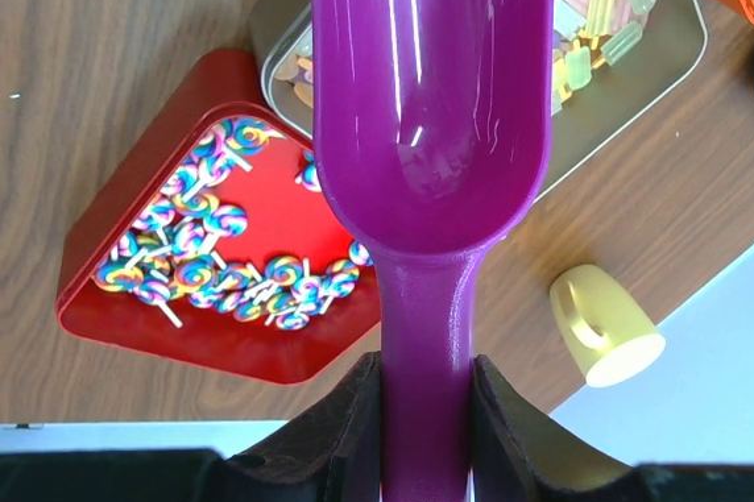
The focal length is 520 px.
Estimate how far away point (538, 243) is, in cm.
47.3
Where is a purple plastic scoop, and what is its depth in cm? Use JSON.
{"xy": [431, 123], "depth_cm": 12.4}
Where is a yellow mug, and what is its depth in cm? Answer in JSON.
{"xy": [613, 340], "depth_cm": 45.8}
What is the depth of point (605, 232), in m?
0.49
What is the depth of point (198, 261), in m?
0.35
